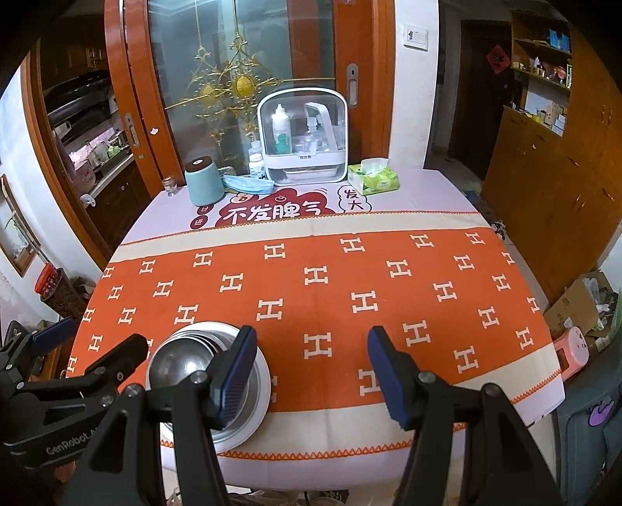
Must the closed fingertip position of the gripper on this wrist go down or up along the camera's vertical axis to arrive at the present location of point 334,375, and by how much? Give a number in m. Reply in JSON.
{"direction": "down", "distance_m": 0.128}

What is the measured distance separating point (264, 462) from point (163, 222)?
27.53 inches

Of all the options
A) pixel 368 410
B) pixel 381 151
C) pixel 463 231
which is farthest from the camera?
pixel 381 151

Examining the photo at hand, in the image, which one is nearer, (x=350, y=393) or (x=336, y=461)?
(x=336, y=461)

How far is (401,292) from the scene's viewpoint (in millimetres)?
431

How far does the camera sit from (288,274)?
475 mm

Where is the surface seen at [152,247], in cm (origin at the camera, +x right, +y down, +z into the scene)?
(-45.0, -5.8, 56.0)

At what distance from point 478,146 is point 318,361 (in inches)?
129.06

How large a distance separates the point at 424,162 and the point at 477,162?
249.3 centimetres

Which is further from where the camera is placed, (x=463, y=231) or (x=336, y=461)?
(x=463, y=231)

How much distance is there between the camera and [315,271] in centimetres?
47.8

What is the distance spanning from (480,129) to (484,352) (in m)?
3.09

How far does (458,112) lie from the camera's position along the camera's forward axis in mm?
2267

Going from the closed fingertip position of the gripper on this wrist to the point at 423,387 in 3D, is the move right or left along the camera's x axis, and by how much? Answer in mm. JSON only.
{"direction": "right", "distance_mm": 43}

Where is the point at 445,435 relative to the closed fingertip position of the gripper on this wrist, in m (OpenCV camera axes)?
(0.043, 0.018, -0.075)

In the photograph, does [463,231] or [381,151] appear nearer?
[463,231]

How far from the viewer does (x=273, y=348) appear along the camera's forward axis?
371mm

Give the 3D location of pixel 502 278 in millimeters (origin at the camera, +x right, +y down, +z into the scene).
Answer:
(452, 25, 430)

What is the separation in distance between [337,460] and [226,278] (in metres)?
0.39

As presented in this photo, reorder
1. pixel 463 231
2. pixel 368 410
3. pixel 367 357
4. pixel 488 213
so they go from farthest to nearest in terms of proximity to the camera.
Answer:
pixel 488 213, pixel 463 231, pixel 367 357, pixel 368 410

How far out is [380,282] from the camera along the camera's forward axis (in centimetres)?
45.1

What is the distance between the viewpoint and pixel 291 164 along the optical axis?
25.17 inches

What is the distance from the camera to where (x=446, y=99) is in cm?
229.8

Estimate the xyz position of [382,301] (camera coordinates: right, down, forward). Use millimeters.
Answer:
(129, 61, 422)

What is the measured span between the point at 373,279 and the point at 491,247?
0.36 metres

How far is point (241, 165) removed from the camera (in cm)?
82.9

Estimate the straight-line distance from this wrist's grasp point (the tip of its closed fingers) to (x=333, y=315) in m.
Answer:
0.28
